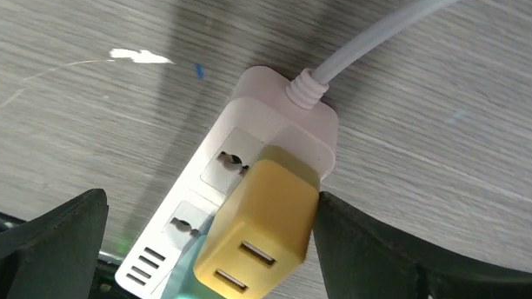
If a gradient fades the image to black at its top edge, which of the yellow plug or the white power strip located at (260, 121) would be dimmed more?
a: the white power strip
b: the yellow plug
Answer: a: the white power strip
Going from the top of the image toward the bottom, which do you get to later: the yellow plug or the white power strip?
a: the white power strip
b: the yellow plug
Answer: b: the yellow plug
